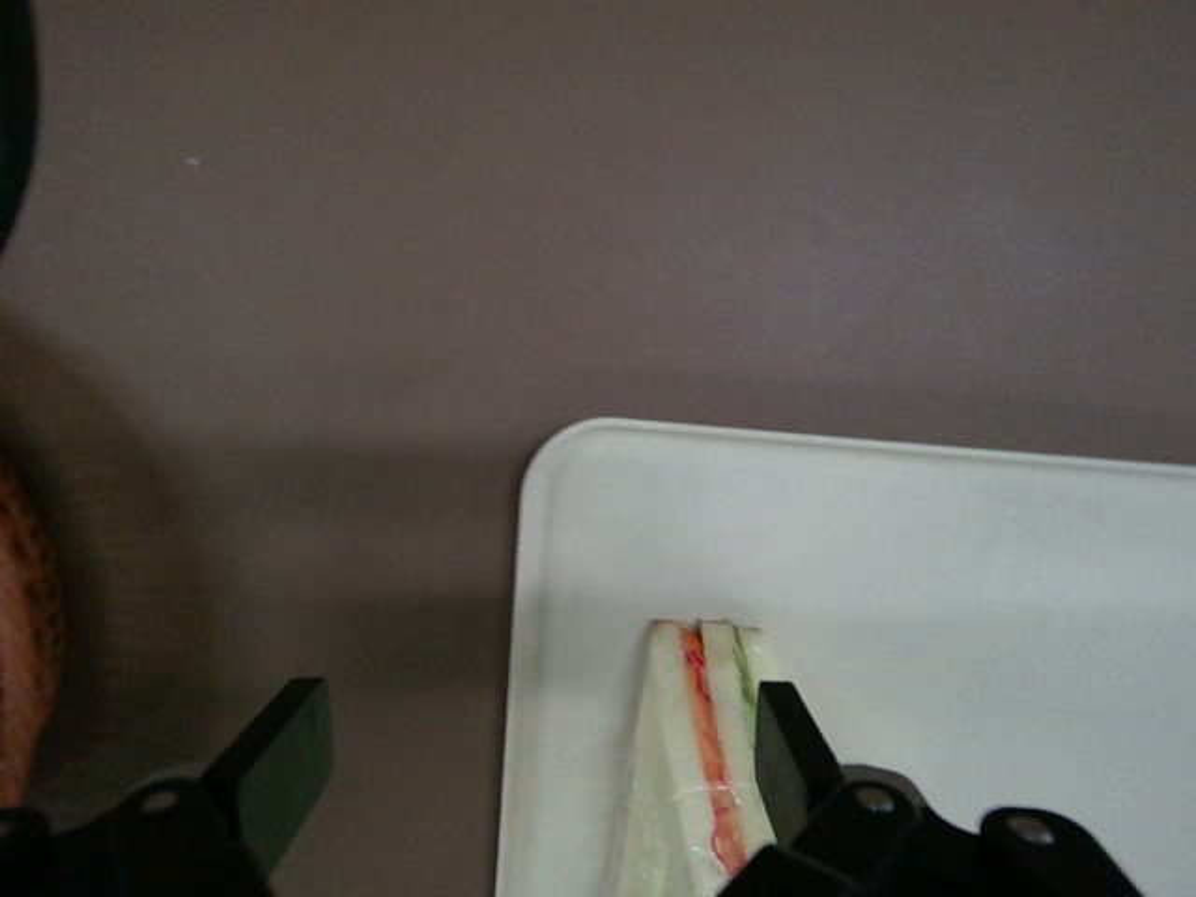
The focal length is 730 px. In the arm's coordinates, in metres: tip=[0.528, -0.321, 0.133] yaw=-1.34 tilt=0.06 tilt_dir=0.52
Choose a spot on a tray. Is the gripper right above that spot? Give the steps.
Tray: at (978, 615)
Where the gripper would land: (577, 552)
Offset right in the image ≈ 0.165 m
Offset up in the image ≈ -0.029 m
Image right, in the arm's axes = (cos(yaw), sin(yaw)) = (cos(-1.34), sin(-1.34)) = (0.229, -0.973)
Image up, in the arm's axes = (-sin(yaw), cos(yaw)) = (0.973, 0.229)
Move = offset right × image right + offset up × image up = 0.165 × (0.229, -0.973) + (-0.029) × (0.973, 0.229) = (0.010, -0.167) m
Target = tip + move = (0.528, -0.321) + (0.010, -0.167) = (0.538, -0.488) m
Distance to move = √(0.010² + (-0.167)²) = 0.167 m
Lined up (within 0.02 m)? 0.167 ≥ 0.02, so no
